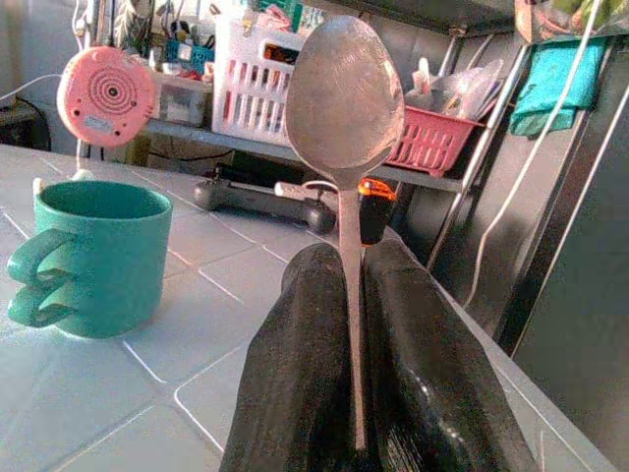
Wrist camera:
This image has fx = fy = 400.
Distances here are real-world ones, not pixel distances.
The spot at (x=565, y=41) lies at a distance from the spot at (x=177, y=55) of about seventy-five centimetres.
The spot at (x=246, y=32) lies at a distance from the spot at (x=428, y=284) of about sixty-eight centimetres.
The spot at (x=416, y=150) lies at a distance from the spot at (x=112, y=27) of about fifty-nine centimetres.
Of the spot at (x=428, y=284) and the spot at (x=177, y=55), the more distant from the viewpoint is the spot at (x=177, y=55).
